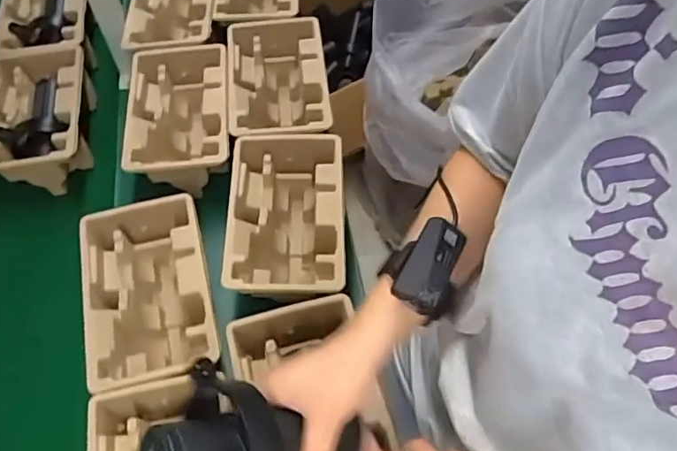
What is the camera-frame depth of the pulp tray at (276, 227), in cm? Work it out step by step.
Edge pixels: (284, 134), (285, 301)
Actual size across the line of sight ~ 22.8 cm
Size in pixels = sqrt((285 - 284)**2 + (301 - 134)**2) = 167 px
Focal length ~ 530 px
Distance from the camera = focal length * actual size / size in pixels = 530 * 22.8 / 167 = 72.4 cm
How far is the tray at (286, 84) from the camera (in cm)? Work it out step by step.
Edge pixels: (280, 19), (280, 133)
Actual size across the line of sight ~ 17.9 cm
Size in pixels = 133 - 19 = 114 px
Distance from the camera = focal length * actual size / size in pixels = 530 * 17.9 / 114 = 83.2 cm
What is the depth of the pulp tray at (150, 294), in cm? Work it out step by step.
Edge pixels: (150, 199), (150, 380)
Actual size across the line of sight ~ 23.2 cm
Size in pixels = 380 - 199 = 181 px
Distance from the camera = focal length * actual size / size in pixels = 530 * 23.2 / 181 = 67.9 cm
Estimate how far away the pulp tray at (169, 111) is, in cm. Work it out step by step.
Edge pixels: (194, 45), (195, 197)
Actual size across the line of sight ~ 23.6 cm
Size in pixels = sqrt((195 - 194)**2 + (197 - 45)**2) = 152 px
Distance from the camera = focal length * actual size / size in pixels = 530 * 23.6 / 152 = 82.3 cm
